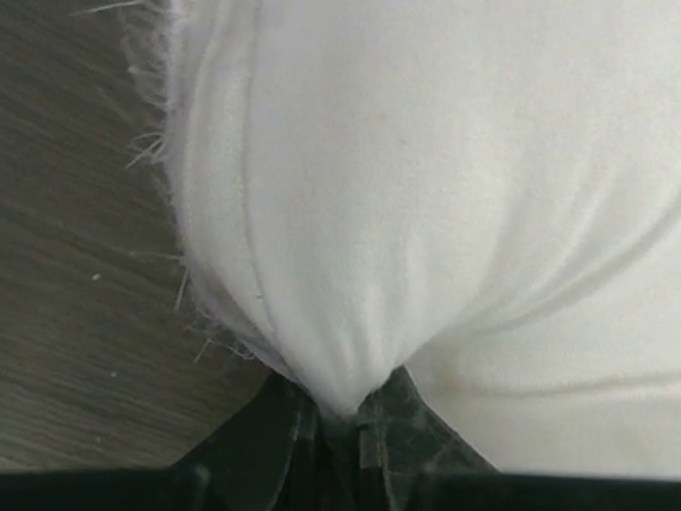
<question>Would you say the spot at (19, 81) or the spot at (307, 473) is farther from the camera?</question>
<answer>Between the spot at (19, 81) and the spot at (307, 473), the one lying at greater depth is the spot at (19, 81).</answer>
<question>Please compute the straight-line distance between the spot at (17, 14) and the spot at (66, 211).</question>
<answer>The estimated distance from the spot at (66, 211) to the spot at (17, 14) is 9.2 cm.</answer>
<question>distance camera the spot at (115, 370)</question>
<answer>The image puts the spot at (115, 370) at a depth of 33.8 cm.</answer>
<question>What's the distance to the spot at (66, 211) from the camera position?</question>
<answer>The image puts the spot at (66, 211) at a depth of 33.6 cm.</answer>
